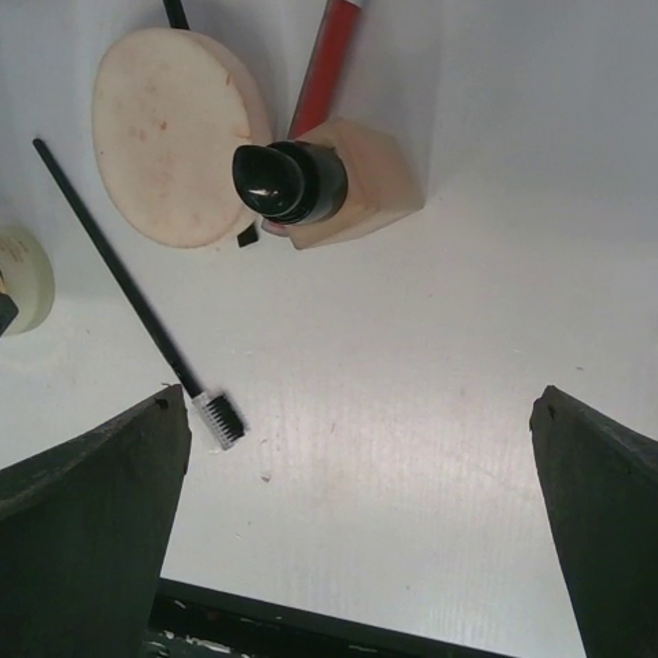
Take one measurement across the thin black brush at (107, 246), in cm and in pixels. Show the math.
Real span ≈ 17.5 cm
Edge pixels: (35, 138), (236, 441)
Span in the image = √((236 - 35)² + (441 - 138)²) = 364 px
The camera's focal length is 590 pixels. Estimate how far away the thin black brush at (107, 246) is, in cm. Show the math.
Depth = focal length · real span / span in the image = 590 · 17.5 / 364 = 28.4 cm
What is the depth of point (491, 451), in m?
0.251
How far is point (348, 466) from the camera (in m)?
0.273
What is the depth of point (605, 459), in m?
0.104
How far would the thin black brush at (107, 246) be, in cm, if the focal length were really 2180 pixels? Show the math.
Depth = focal length · real span / span in the image = 2180 · 17.5 / 364 = 104.8 cm
